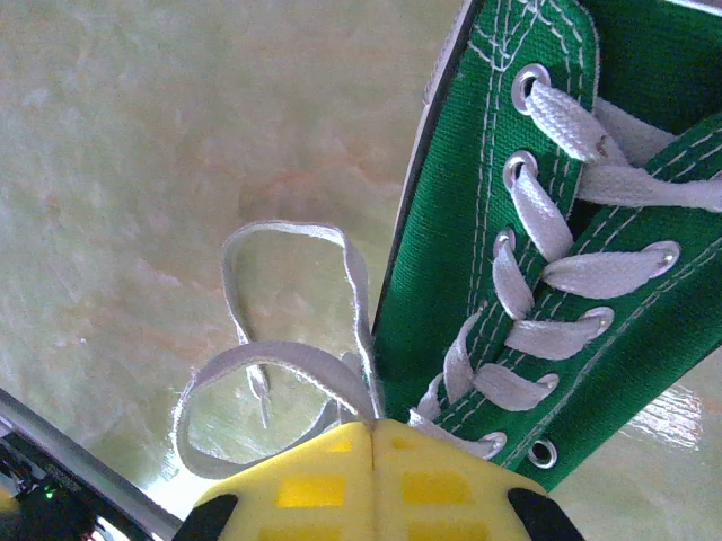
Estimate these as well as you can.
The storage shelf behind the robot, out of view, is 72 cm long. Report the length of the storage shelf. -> The storage shelf is 72 cm long.
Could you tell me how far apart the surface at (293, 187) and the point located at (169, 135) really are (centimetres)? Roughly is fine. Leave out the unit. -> 7
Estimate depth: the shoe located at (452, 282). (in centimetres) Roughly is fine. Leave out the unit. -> 12
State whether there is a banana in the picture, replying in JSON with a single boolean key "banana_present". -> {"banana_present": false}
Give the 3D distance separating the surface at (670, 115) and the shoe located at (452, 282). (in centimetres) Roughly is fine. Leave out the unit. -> 6
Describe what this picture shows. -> A green canvas shoe with white laces rests on a pale, mottled surface, with yellow gripper fingers at the bottom of the view.
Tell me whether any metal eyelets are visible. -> Yes, they are.
